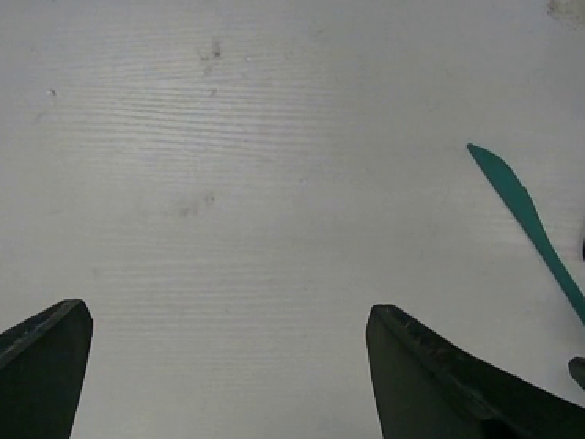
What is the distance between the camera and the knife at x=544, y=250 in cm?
34.5
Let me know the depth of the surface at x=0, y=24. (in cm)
34.6
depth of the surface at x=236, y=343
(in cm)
33.7
